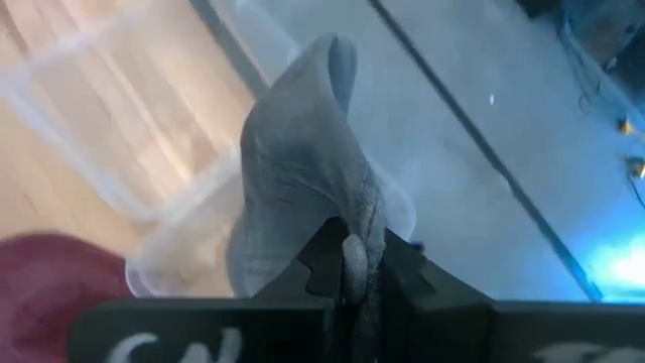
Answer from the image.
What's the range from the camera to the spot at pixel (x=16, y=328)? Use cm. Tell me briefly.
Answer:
Close to 31.1 cm.
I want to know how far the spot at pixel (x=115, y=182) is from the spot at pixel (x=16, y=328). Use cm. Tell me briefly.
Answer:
Somewhere around 18.1 cm.
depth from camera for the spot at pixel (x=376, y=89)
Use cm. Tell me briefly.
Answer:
Approximately 165.0 cm.
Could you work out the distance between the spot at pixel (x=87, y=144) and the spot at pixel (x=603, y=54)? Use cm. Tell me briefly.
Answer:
Best guess: 312.5 cm.
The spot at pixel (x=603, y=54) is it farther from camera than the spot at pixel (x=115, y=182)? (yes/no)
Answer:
yes
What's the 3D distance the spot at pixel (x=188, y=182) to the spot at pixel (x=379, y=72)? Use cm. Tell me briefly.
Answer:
Roughly 144.1 cm in a straight line.
